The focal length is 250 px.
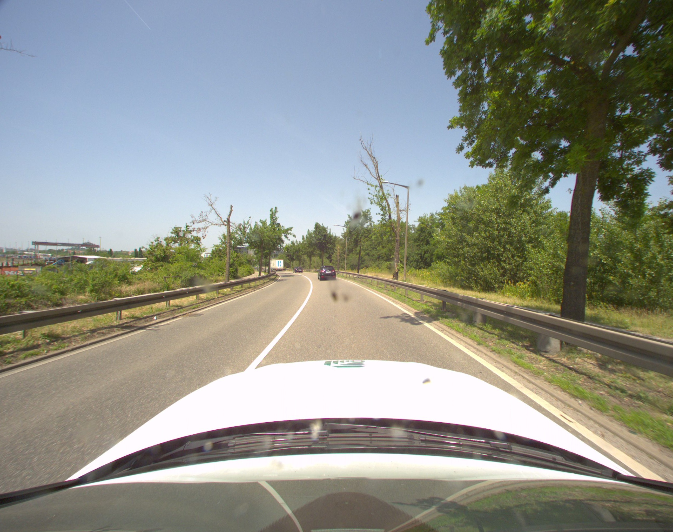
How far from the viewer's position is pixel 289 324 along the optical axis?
6.90 m

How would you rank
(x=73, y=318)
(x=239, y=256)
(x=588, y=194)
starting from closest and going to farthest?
(x=588, y=194)
(x=73, y=318)
(x=239, y=256)

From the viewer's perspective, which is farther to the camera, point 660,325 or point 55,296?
point 55,296

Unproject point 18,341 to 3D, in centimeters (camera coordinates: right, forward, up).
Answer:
(-582, 454, -137)

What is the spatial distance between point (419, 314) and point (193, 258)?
21169mm

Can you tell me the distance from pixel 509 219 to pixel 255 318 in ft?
45.9

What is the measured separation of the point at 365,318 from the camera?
7.38 meters

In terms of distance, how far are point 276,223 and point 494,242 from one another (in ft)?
99.0

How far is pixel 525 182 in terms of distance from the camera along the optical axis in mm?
4957

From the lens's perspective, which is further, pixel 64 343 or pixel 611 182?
pixel 611 182

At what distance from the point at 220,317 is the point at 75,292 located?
6.55 metres

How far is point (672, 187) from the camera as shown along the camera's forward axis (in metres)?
11.1

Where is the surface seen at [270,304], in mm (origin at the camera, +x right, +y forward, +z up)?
(-2988, 10570, -1671)

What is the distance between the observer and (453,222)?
54.9 feet

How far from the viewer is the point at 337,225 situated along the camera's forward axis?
4674 centimetres

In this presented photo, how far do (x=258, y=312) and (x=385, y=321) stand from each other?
4502mm

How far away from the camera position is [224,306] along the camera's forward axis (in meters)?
10.2

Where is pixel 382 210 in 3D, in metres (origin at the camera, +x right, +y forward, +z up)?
(2.68, 16.52, 3.52)

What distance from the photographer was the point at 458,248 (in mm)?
16524

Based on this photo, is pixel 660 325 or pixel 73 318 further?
pixel 660 325

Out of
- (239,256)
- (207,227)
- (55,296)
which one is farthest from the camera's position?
(239,256)

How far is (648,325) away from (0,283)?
18.0 m

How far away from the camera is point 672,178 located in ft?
36.0
